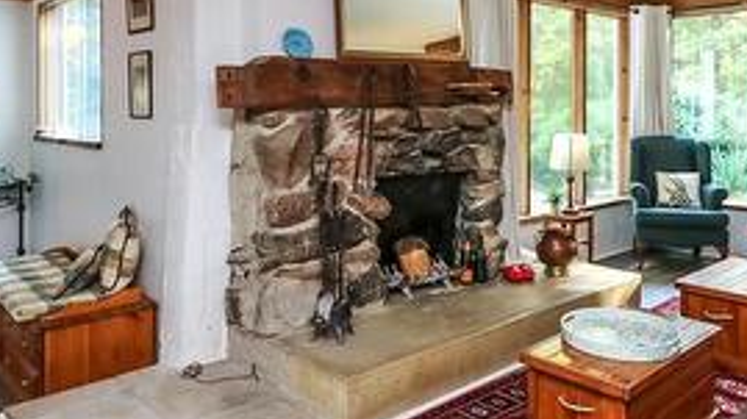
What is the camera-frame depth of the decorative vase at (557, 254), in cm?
404.7
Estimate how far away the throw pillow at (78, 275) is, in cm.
346.1
